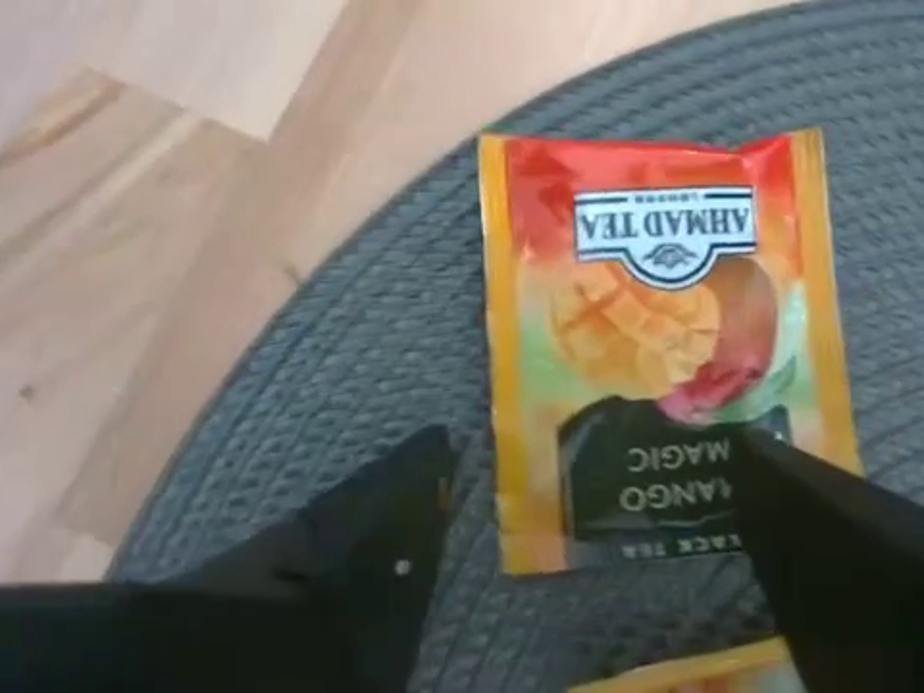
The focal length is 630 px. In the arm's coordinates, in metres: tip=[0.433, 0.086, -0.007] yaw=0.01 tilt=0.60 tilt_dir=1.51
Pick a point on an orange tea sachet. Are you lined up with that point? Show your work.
Orange tea sachet: pixel (668, 337)
Where the gripper would land if it went straight down: (598, 456)
Error right in the picture ≈ 0.011 m
Error up in the picture ≈ 0.019 m
Picture right, in the arm's axes = (cos(yaw), sin(yaw)) = (cos(0.01), sin(0.01)) = (1.000, 0.010)
Picture up, in the arm's axes = (-sin(yaw), cos(yaw)) = (-0.010, 1.000)
Move = error right * picture right + error up * picture up = 0.011 * (1.000, 0.010) + 0.019 * (-0.010, 1.000) = (0.011, 0.019) m
Goal = tip + move = (0.433, 0.086) + (0.011, 0.019) = (0.444, 0.105) m
Length of the move = sqrt(0.011^2 + 0.019^2) = 0.022 m
Lined up (within 0.02 m)? 0.022 >= 0.02, so no
